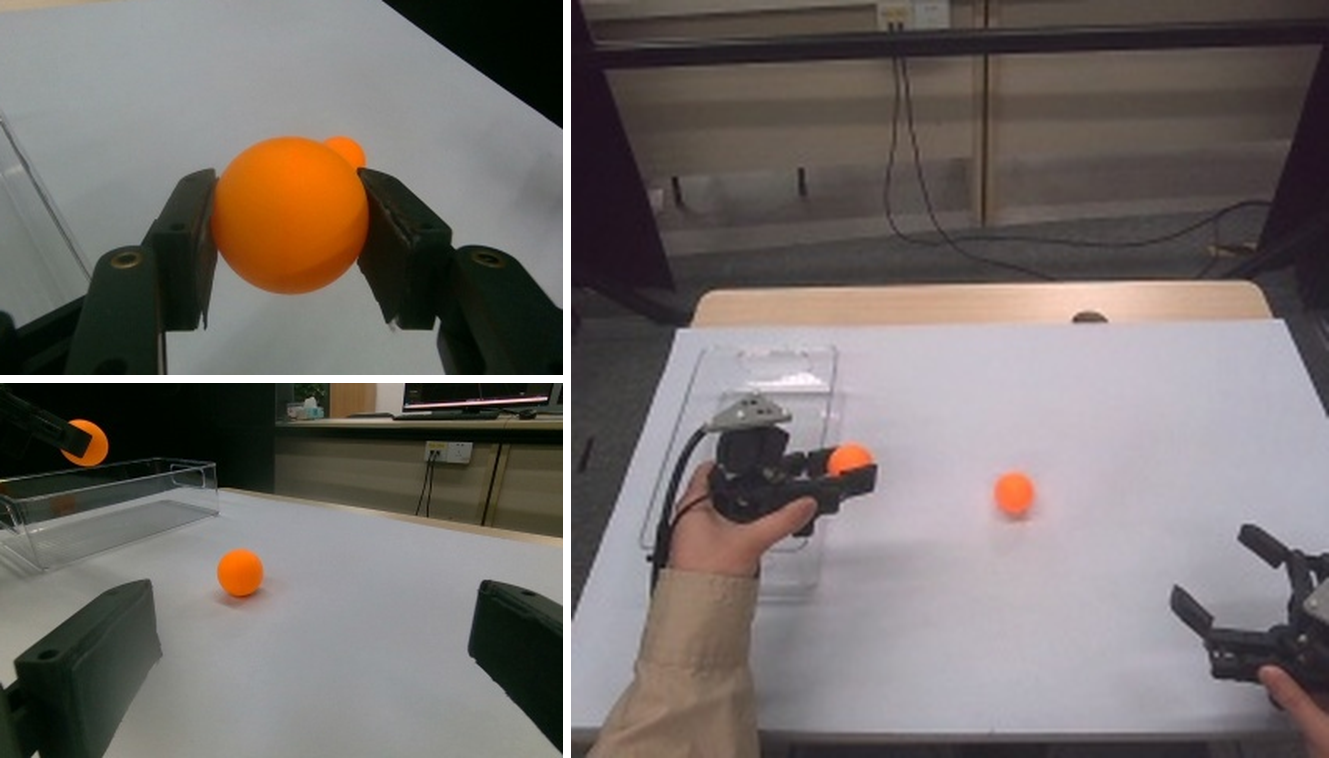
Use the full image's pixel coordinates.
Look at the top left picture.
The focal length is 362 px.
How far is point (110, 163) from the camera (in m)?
0.239
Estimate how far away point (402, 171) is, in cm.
32.4
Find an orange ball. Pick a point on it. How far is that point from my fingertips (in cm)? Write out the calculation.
Where the fingertips would meet: at (282, 199), depth ≈ 11.4 cm
Orange ball: at (289, 215), depth ≈ 6.9 cm
Ahead = object depth - fingertip depth = 6.9 - 11.4 = -4.5 cm
Right of the fingertips ≈ -0.2 cm
Down from the fingertips ≈ 0.0 cm
Total distance = √(ahead² + right² + down²) = √((-4.5)² + (-0.2)² + 0.0²) = 4.5 cm
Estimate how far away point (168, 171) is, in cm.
24.9
